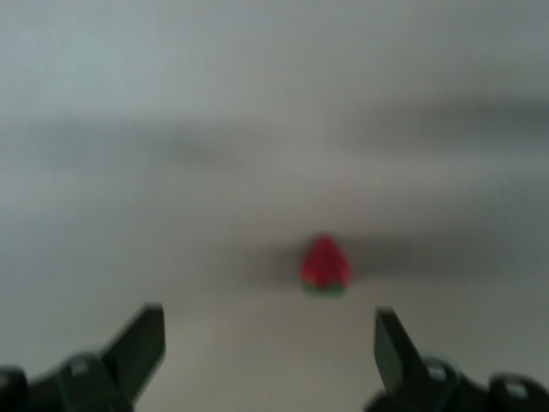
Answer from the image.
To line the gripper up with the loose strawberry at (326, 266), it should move 31 mm right and 11 mm up.
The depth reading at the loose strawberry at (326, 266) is 227 mm.
